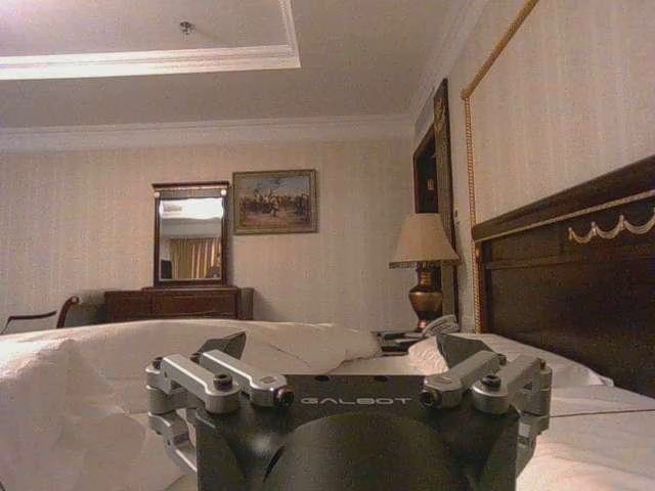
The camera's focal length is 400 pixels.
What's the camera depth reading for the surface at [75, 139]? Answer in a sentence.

I'd say 3.81m.

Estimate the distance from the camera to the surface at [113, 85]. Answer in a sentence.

I'd estimate 3.03m.

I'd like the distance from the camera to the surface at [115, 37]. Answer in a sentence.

I'd say 2.62m.

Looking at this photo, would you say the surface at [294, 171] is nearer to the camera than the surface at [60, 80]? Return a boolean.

false

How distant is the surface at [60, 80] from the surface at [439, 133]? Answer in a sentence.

It comes to 2.77m.

